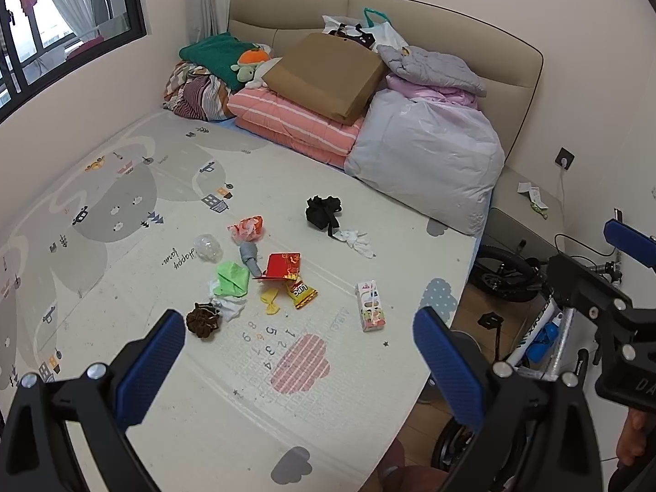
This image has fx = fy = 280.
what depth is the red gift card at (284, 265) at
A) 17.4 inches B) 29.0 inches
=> B
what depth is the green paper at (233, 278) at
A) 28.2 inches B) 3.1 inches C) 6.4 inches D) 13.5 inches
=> A
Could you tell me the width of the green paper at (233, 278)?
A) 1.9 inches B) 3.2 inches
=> B
